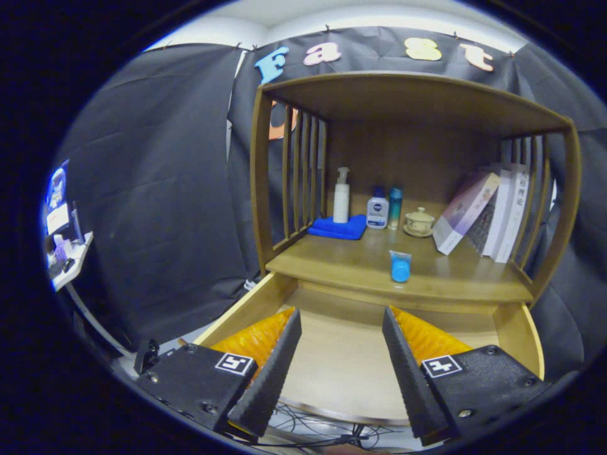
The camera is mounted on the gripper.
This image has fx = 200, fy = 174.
[request] Judging by depth only, is the top shelf at (418, 95) nearer to the viewer than the white pump bottle at (341, 197)? Return a boolean.
[reply] True
[request] Need the farther of the lidded ceramic cup at (419, 222) and the countertop at (463, 284) from the camera.
[reply] The lidded ceramic cup.
[request] Judging by depth only, is the surface at (362, 289) nearer to the viewer than the folded blue cloth at (338, 227)? Return a boolean.
[reply] True
[request] Check whether the surface at (355, 141) lies at a greater depth than the surface at (306, 292). Return a boolean.
[reply] True
